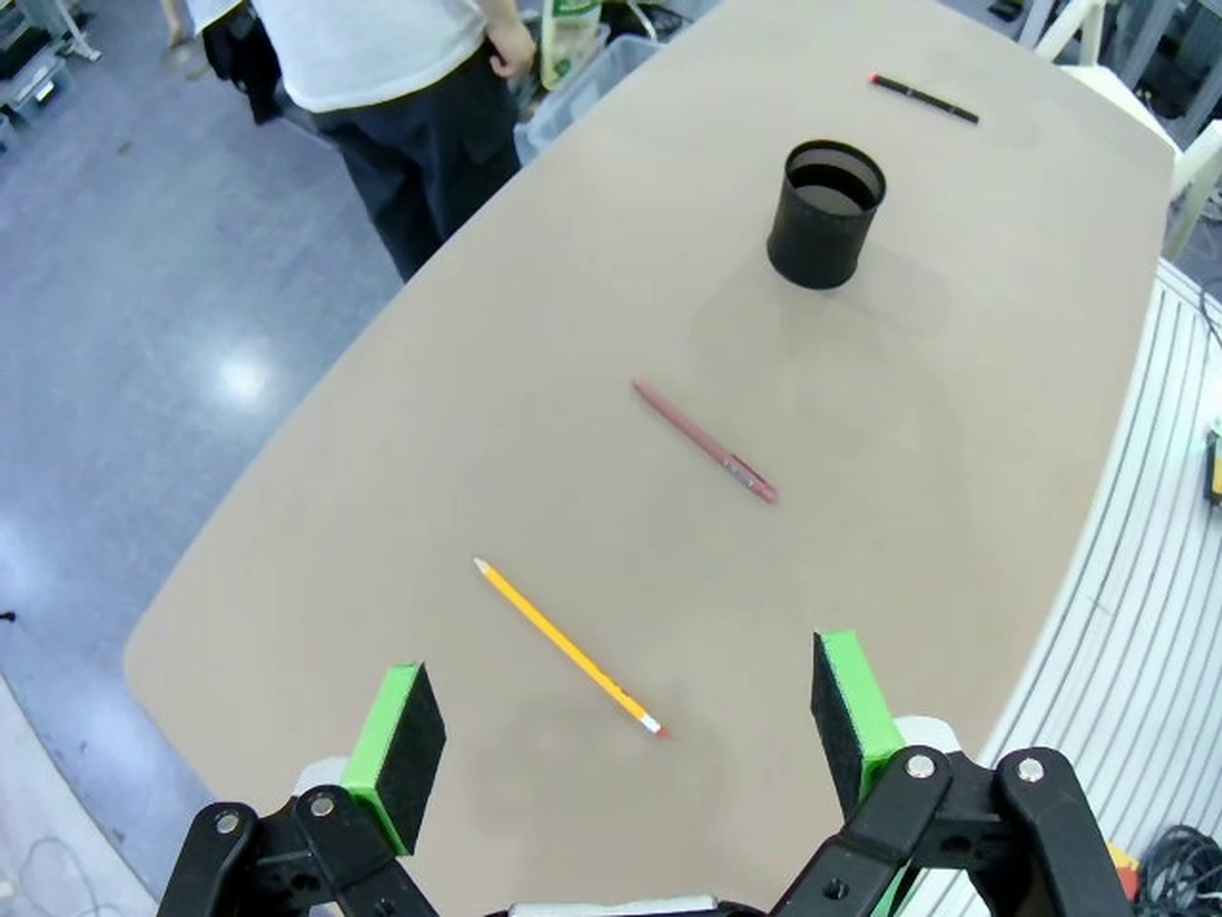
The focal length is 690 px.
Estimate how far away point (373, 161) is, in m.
1.021
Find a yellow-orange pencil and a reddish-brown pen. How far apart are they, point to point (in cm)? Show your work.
Yellow-orange pencil: at (568, 646), depth ~ 47.0 cm
Reddish-brown pen: at (707, 438), depth ~ 52.0 cm
Gap in the image plane ~ 17.9 cm
Depth gap = 52.0 - 47.0 = 5.0 cm
Total distance = sqrt(gap in the image plane**2 + depth gap**2) = sqrt(17.9**2 + 5.0**2) = 18.6 cm
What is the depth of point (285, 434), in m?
0.542
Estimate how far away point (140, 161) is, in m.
2.026
